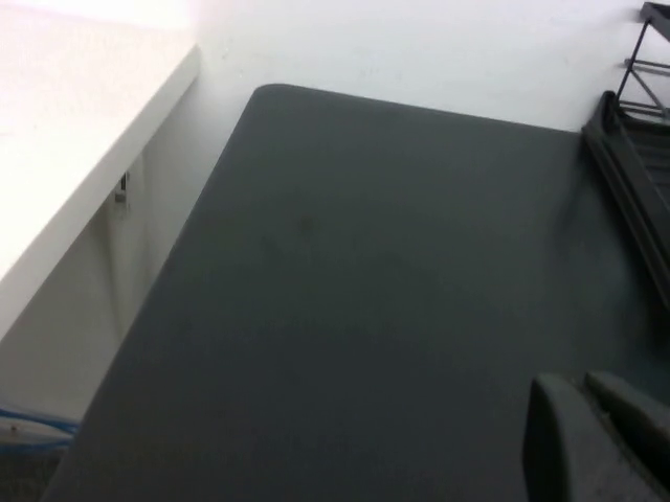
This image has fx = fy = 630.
Q1. From the camera, how far is the surface at (216, 75)?
A1. About 65.9 cm.

Q2. Tell me the distance between the camera and the surface at (64, 184).
A2. The depth is 43.7 cm.

Q3. I want to know how far the surface at (318, 204) is from the surface at (216, 75).
A3. Roughly 26.2 cm in a straight line.

Q4. Depth estimate for the surface at (347, 44), please.
A4. That's 63.3 cm.

